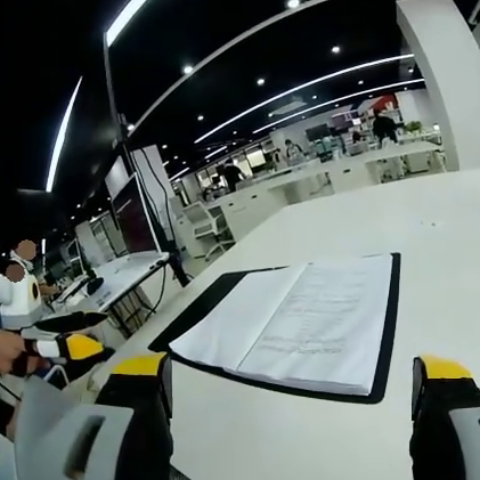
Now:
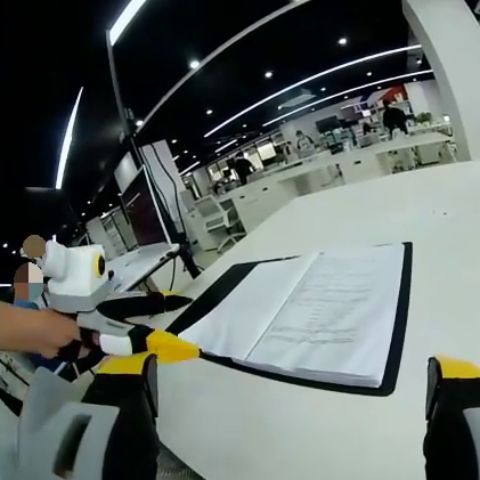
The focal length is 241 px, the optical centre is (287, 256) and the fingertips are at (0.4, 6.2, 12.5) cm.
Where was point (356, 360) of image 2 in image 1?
[346, 369]
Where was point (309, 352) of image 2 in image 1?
[300, 362]
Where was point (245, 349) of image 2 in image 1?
[236, 359]
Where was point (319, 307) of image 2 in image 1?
[309, 317]
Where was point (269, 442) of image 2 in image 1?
[262, 450]
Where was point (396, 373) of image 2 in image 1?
[385, 381]
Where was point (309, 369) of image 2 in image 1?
[300, 379]
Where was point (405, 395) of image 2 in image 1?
[393, 401]
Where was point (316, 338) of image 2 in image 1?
[306, 348]
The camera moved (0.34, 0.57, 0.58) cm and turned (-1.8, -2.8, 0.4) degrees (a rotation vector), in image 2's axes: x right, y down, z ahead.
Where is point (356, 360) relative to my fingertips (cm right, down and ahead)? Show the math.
Match in image 1: (346, 369)
Lens distortion: too large to triangulate
Estimated depth ≈ 23.5 cm
Right of the camera ≈ 7.5 cm
Down from the camera ≈ 11.2 cm
Offset = (right, down, depth) - fingertips = (7.5, 11.2, 23.5) - (0.4, 6.2, 12.5) = (7.1, 5.0, 11.0) cm
Between the fingers? no
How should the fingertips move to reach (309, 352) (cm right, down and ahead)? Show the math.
Match in image 1: (300, 362)
Lens distortion: small
Without the rotation = (300, 362) rotated by (1.8, 2.8, -0.4) degrees = (312, 353)
Shift in x = 312 - 309 = 3 px, too small to triangulate
Estimated depth ≈ 27.5 cm
Right of the camera ≈ 2.7 cm
Down from the camera ≈ 11.7 cm
Offset = (right, down, depth) - fingertips = (2.7, 11.7, 27.5) - (0.4, 6.2, 12.5) = (2.3, 5.5, 15.0) cm
Between the fingers? no
